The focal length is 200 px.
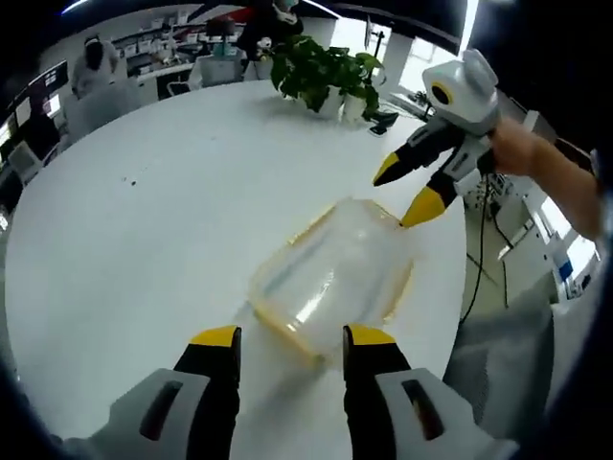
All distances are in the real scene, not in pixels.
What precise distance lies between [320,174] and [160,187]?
0.291 meters

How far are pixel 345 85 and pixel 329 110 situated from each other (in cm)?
11.0

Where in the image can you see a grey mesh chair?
[498,374]

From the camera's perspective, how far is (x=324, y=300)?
220 millimetres

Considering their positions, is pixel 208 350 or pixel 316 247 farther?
pixel 316 247

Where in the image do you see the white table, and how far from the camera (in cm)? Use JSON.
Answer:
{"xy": [144, 220], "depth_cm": 23.4}

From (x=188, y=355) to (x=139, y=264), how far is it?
0.648ft

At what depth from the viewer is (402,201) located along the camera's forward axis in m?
0.375

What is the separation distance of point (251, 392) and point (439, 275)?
31.6 centimetres

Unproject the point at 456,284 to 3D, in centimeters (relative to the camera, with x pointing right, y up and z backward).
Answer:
(27.1, -9.1, -27.2)

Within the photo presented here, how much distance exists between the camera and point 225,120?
18.42 inches

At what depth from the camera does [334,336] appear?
0.196 meters

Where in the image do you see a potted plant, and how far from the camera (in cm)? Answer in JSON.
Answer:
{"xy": [326, 72], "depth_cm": 44.0}

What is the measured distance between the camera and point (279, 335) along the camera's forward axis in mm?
187

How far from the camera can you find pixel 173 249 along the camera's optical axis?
0.720 ft

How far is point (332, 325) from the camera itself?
204 mm

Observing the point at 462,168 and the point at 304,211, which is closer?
the point at 462,168

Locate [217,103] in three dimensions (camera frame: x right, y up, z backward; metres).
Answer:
(-0.296, 0.454, -0.564)

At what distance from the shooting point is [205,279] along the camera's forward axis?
0.680ft

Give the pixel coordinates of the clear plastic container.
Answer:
(330, 283)

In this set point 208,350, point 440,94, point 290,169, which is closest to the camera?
point 208,350
